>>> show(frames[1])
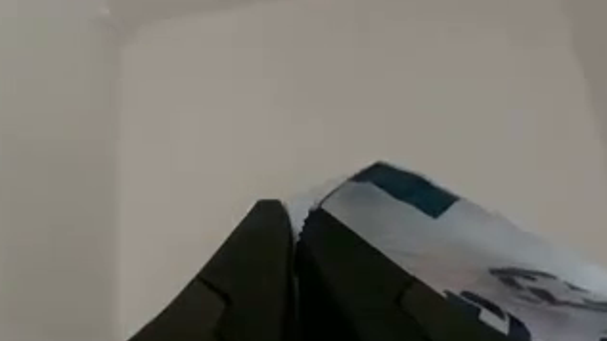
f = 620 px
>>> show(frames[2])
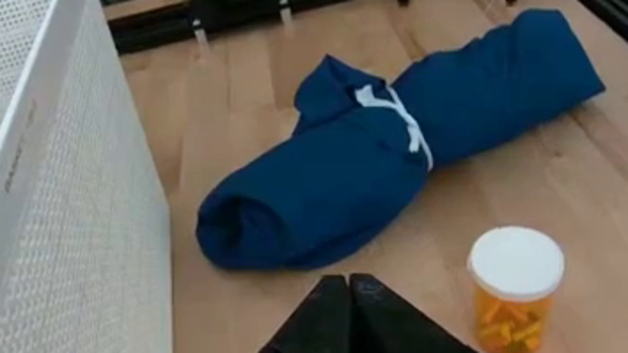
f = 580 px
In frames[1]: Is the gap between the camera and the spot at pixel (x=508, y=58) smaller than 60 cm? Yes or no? yes
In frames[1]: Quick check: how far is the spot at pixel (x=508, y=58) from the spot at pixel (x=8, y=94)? 25.7 cm
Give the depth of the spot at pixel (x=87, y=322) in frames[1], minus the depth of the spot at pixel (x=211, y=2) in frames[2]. -41.1 cm
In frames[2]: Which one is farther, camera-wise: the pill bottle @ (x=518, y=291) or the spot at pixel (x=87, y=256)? the pill bottle @ (x=518, y=291)
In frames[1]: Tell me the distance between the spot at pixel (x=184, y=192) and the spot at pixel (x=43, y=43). 11.3 cm
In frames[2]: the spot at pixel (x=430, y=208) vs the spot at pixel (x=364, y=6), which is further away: the spot at pixel (x=364, y=6)
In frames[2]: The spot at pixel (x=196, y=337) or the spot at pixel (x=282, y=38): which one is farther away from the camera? the spot at pixel (x=282, y=38)
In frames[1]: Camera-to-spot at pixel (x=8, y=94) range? 26.7 cm
